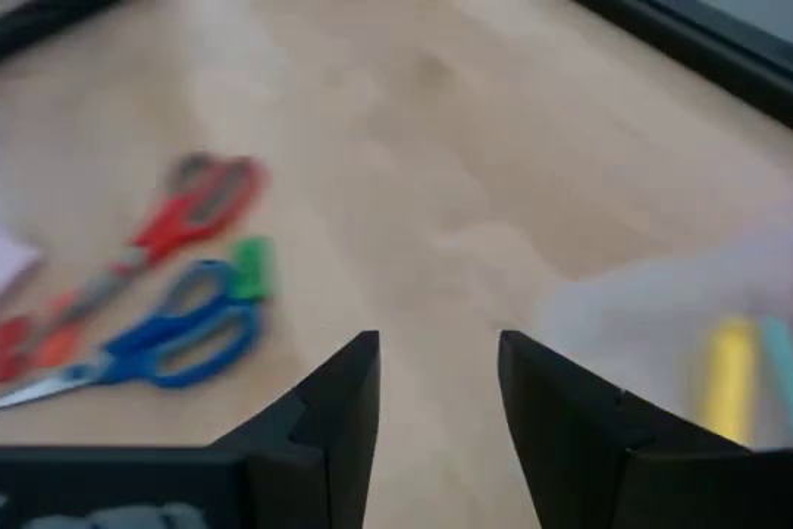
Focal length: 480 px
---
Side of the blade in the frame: left.
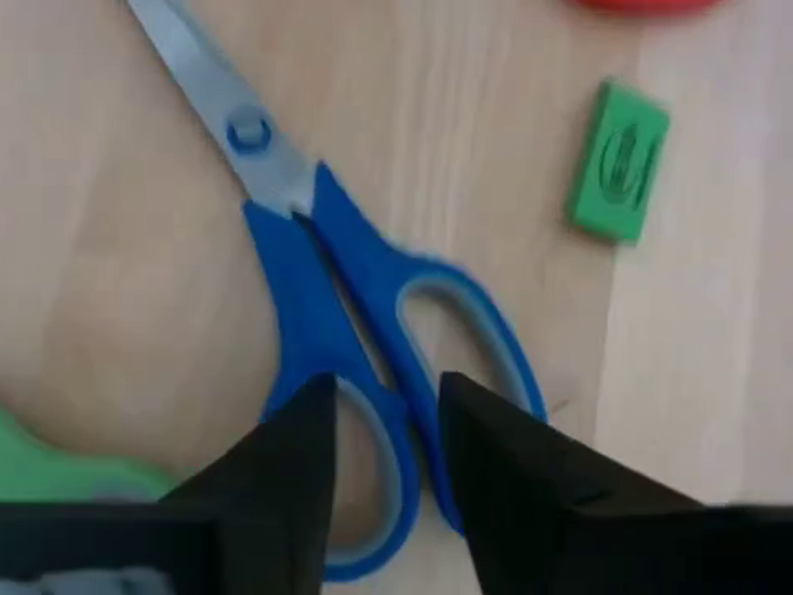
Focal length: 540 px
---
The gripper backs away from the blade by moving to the right.
